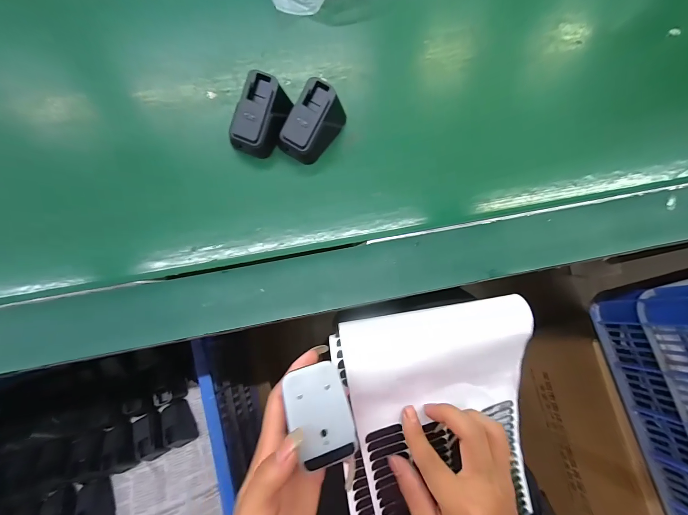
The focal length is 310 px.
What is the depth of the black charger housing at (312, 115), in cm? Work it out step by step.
Edge pixels: (332, 87), (293, 158)
Physical span ~ 7.6 cm
Apparent span = sqrt((332 - 293)**2 + (158 - 87)**2) = 81 px
Distance = focal length * physical span / apparent span = 310 * 7.6 / 81 = 29.1 cm
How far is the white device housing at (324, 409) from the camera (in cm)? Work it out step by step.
Edge pixels: (302, 367), (333, 464)
Physical span ~ 7.4 cm
Apparent span = sqrt((333 - 302)**2 + (464 - 367)**2) = 102 px
Distance = focal length * physical span / apparent span = 310 * 7.4 / 102 = 22.5 cm
